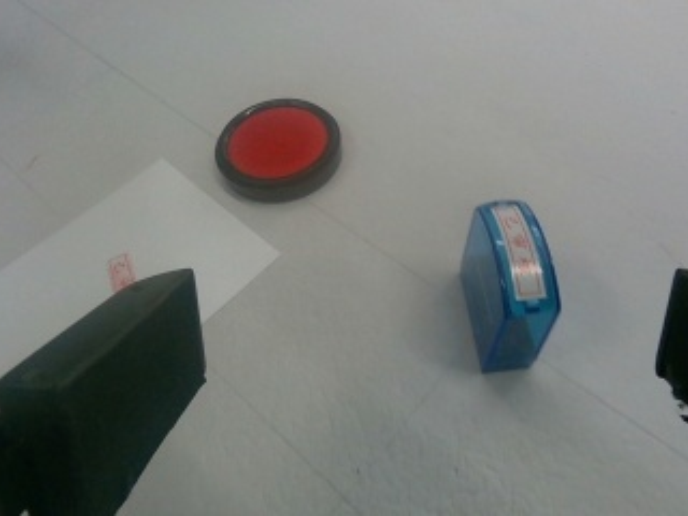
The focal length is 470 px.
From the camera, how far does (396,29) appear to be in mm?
328

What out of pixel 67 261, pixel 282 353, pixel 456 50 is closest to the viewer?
pixel 282 353

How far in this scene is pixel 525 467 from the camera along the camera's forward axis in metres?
0.169

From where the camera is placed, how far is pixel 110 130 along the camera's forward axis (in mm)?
302

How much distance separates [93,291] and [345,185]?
0.444ft

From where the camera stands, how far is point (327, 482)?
0.177 m

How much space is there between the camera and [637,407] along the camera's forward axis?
0.174 m

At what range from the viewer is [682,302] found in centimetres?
7.9

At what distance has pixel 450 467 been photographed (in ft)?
0.569

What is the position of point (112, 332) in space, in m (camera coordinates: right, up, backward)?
(-0.033, -0.011, -0.070)

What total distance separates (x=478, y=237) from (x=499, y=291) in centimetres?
2.9

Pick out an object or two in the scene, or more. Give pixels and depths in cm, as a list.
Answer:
- blue stamp (510, 282): 14.9 cm

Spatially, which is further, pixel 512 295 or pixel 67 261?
pixel 67 261

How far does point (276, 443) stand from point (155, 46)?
29.4 cm

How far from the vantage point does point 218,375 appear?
8.12 inches

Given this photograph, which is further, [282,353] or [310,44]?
[310,44]

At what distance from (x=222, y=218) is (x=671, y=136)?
0.827 feet

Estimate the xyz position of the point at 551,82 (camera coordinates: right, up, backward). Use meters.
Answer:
(0.130, 0.110, -0.280)
